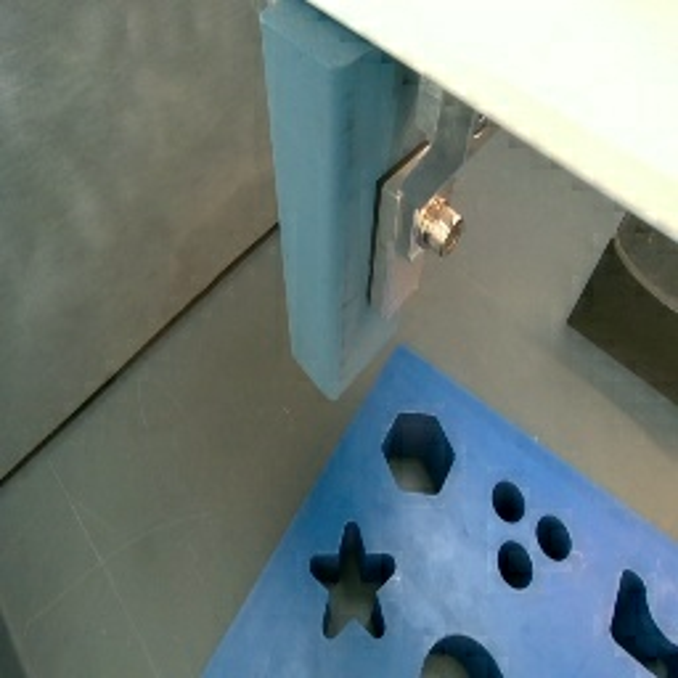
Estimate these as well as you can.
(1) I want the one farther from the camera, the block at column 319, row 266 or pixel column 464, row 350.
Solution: pixel column 464, row 350
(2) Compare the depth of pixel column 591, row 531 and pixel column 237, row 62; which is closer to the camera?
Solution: pixel column 591, row 531
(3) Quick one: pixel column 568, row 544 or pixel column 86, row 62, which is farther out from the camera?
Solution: pixel column 86, row 62
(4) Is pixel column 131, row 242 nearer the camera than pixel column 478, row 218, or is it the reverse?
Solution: pixel column 131, row 242
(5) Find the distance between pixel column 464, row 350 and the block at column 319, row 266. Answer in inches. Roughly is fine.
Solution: 10 inches
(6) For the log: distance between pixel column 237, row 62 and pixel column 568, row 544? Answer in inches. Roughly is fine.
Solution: 15 inches
